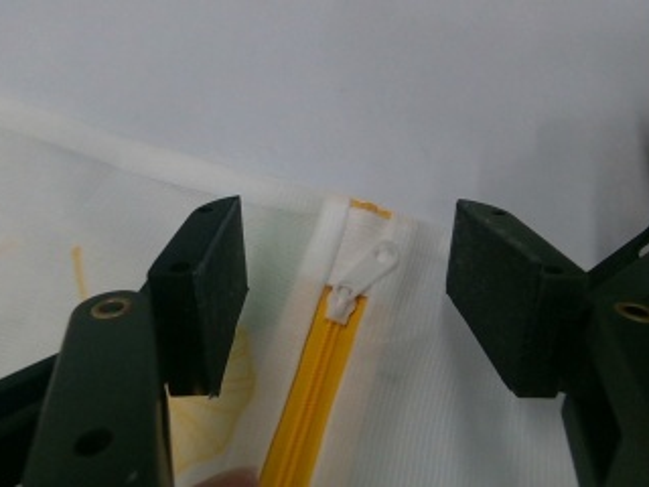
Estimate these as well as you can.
I'm trying to figure out how much farther back pixel (x=408, y=114) is than pixel (x=205, y=195). Any idea? -> roughly 2.5 cm
I'm trying to figure out how much farther back pixel (x=37, y=76) is than the orange zipper at (x=315, y=396). Any idea? -> roughly 3.7 cm
I'm trying to figure out how much farther back pixel (x=55, y=96) is than pixel (x=631, y=333). Any idea? -> roughly 7.9 cm
I'm trying to figure out how much farther back pixel (x=408, y=258) is than pixel (x=572, y=319). Any idea? -> roughly 5.3 cm
In three-dimensional space, how far apart are the orange zipper at (x=315, y=396) and pixel (x=37, y=76)? -> roughly 13.9 cm
Tell me how far it is between pixel (x=408, y=114) and pixel (x=408, y=258). -> roughly 5.8 cm
